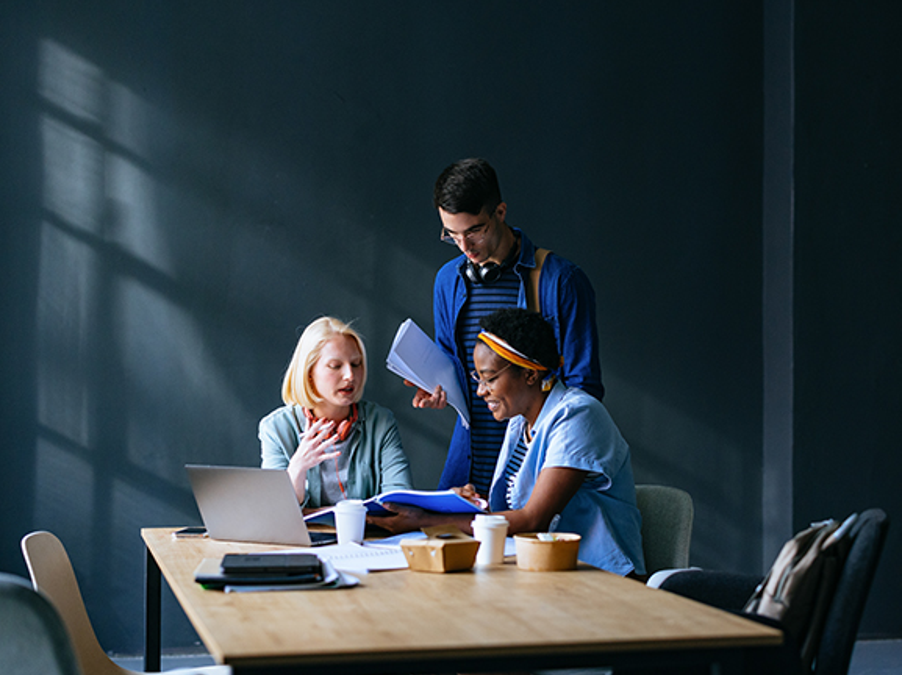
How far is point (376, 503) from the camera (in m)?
2.117
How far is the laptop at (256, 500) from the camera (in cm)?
210.7
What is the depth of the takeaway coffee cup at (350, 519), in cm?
212.1
